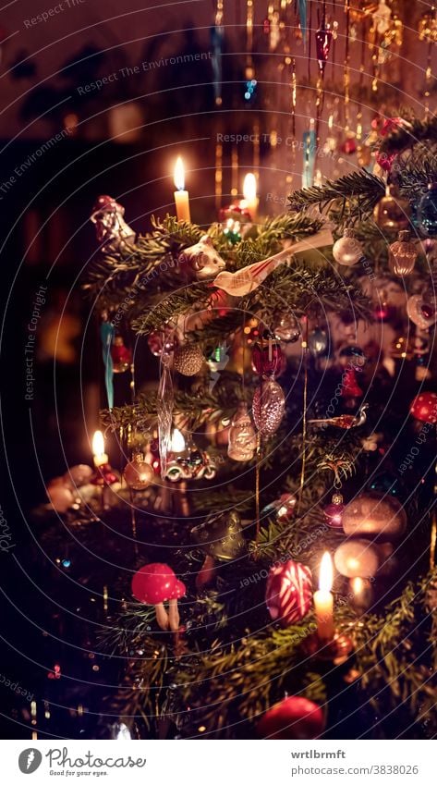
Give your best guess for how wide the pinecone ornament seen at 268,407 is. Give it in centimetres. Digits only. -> 3.2
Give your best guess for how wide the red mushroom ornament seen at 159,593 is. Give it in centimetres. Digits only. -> 4.4
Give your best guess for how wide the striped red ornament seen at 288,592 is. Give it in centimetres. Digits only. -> 4.4
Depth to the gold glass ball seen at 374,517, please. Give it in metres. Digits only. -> 1.137
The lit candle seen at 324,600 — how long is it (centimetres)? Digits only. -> 8.4
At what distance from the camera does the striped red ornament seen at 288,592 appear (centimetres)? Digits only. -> 109.5
